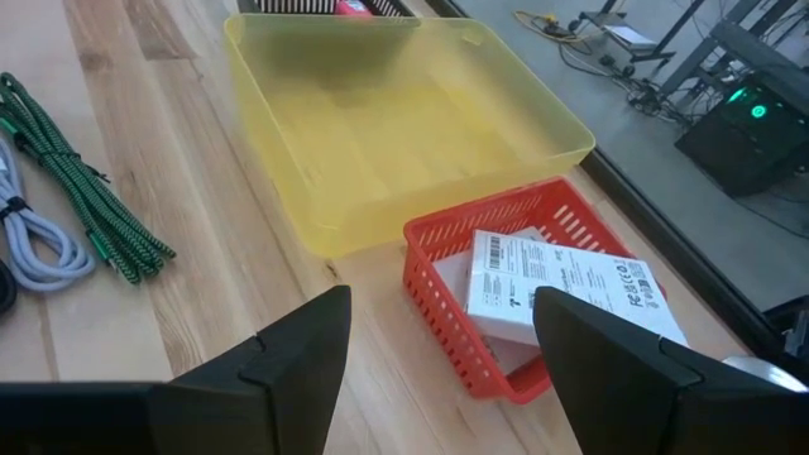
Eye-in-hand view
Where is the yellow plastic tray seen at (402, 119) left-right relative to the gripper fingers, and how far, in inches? 0.5 left
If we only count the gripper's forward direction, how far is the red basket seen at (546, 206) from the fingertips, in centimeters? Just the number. 21.0
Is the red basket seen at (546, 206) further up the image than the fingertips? yes
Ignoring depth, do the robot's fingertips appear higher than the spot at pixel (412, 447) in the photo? yes
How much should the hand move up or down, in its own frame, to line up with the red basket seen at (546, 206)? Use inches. 1.6 down
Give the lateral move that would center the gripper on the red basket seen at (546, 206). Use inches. 3.9 right
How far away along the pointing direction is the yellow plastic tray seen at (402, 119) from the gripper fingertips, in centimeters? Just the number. 30.5
